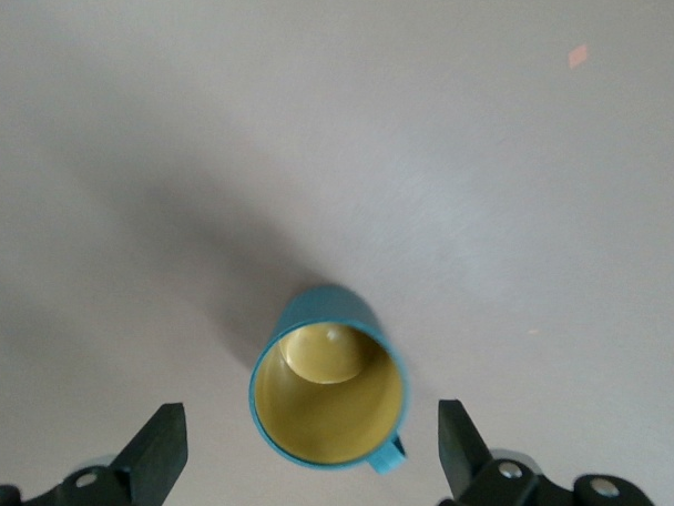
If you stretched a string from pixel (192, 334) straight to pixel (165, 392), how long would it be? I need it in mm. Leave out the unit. 49
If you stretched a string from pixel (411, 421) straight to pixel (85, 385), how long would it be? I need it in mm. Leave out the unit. 241
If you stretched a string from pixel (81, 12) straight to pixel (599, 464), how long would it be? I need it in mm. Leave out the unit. 491
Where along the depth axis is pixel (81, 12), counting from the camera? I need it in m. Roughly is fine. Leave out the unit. 0.28
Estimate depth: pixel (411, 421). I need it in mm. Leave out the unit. 319
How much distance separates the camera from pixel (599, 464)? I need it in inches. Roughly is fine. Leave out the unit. 13
